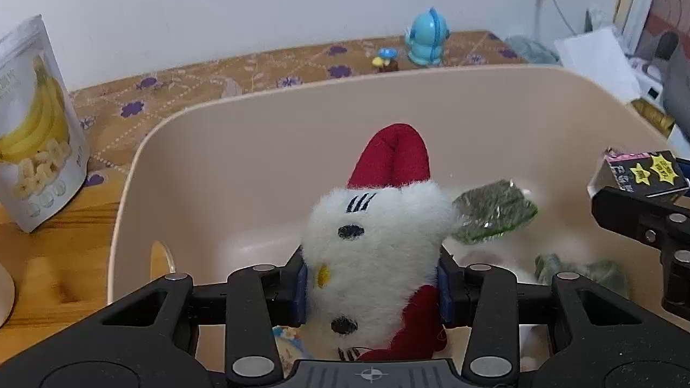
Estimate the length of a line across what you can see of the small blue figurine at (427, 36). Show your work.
Actual size ≈ 4.5 cm
Opposite edges: (407, 30), (443, 42)
Size in the image = √((443 − 407)² + (42 − 30)²) = 38 px
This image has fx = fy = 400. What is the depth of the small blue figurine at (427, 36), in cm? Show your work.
Depth = focal length × actual size / size in the image = 400 × 4.5 / 38 = 47.4 cm
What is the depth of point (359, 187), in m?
0.145
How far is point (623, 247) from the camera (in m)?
0.235
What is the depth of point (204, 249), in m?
0.233
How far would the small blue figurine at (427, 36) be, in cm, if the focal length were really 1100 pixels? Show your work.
Depth = focal length × actual size / size in the image = 1100 × 4.5 / 38 = 130.3 cm
